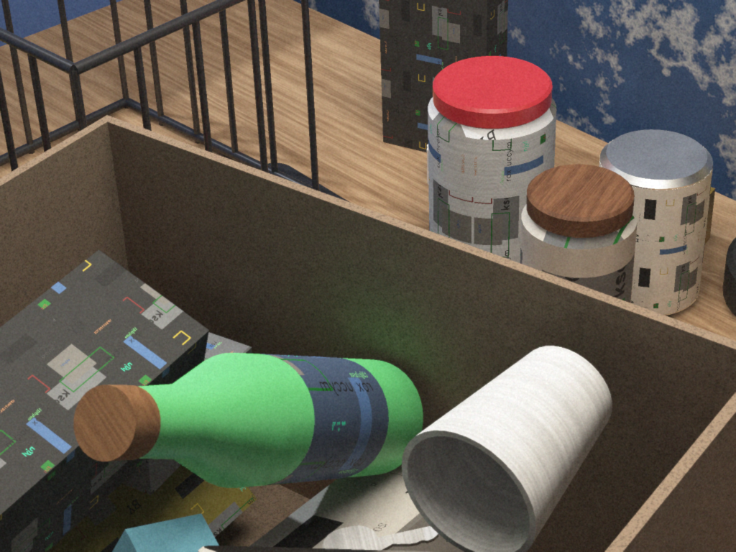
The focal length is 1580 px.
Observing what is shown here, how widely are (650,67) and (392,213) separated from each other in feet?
0.795

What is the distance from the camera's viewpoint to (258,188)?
0.826 m

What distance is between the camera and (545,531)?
0.823 m

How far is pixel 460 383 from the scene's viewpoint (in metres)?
0.806

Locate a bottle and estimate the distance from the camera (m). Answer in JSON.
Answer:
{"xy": [259, 419], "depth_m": 0.677}

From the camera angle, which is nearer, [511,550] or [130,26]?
[511,550]

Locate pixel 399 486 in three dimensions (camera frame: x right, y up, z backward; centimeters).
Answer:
(1.6, -10.7, -80.6)

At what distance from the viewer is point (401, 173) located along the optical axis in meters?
1.245

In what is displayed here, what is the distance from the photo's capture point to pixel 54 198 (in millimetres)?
859

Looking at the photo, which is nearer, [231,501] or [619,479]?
[619,479]

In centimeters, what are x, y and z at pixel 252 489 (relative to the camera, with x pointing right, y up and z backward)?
(-6.9, -12.8, -94.4)

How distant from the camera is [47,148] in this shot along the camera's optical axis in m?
1.056

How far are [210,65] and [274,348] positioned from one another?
0.580 metres

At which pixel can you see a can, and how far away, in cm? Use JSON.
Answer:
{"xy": [665, 213], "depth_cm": 102.5}

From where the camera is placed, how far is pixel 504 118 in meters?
1.045

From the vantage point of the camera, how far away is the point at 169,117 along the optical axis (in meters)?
1.314

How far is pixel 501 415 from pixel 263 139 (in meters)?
0.520

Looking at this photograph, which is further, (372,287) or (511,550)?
(372,287)

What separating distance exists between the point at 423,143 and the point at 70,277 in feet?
1.772
